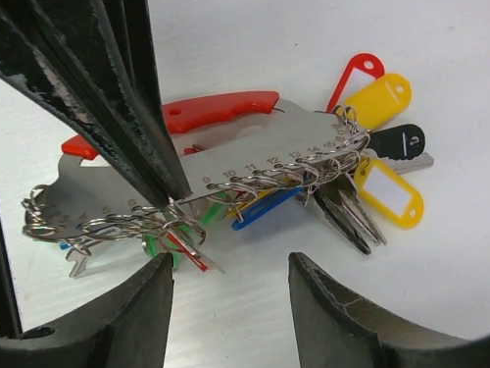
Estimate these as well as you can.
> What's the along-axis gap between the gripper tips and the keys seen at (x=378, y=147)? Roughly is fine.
Roughly 3 in.
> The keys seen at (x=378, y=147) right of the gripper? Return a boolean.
True
